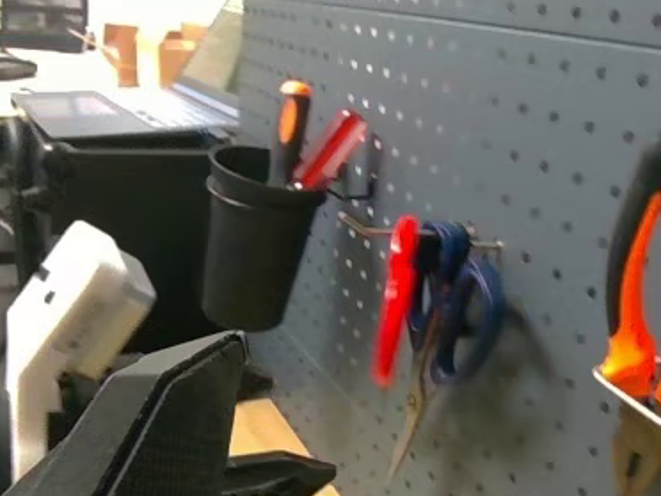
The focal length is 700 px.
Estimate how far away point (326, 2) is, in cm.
51.7
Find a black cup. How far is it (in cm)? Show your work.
Position in the image: (260, 221)
Edge pixels: (208, 233), (303, 247)
Size in the image = √((303 − 208)² + (247 − 233)²) = 96 px
Real size ≈ 6.6 cm
Distance = focal length × real size ÷ size in the image = 700 × 6.6 ÷ 96 = 48.1 cm
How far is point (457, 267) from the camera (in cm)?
35.4
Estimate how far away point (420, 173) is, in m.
0.427
